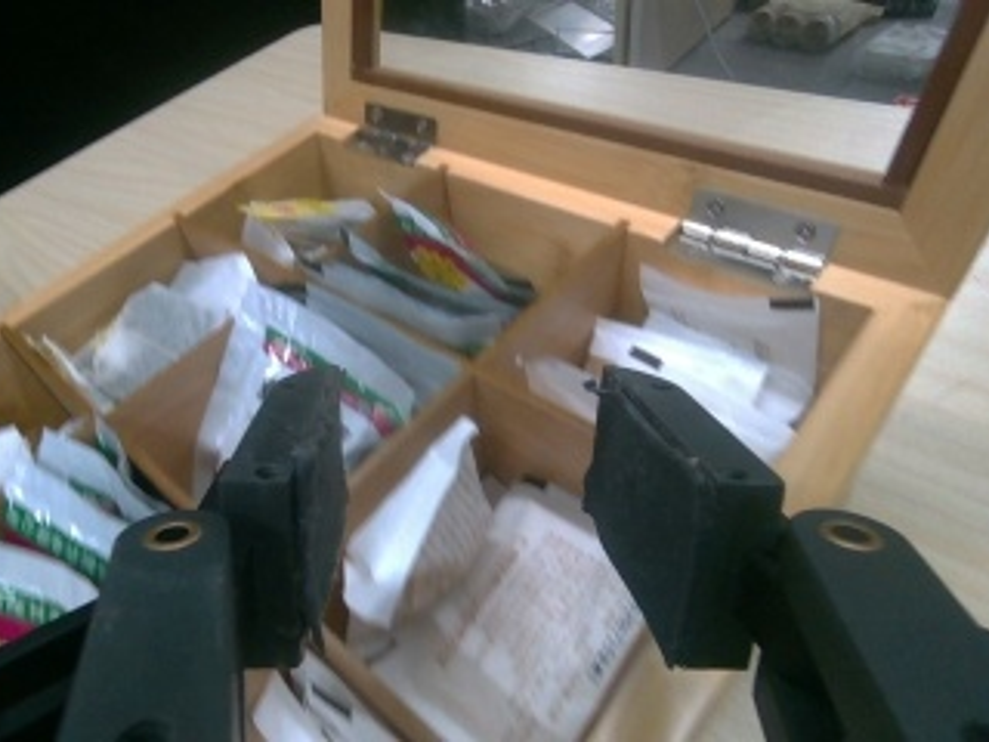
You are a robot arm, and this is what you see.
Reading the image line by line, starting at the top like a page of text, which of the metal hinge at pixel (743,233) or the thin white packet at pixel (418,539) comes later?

the thin white packet

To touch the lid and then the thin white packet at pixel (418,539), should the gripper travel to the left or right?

left

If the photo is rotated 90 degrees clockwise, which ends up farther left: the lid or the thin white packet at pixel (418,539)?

the thin white packet

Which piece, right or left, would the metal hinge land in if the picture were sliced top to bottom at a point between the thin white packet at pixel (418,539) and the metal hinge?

right

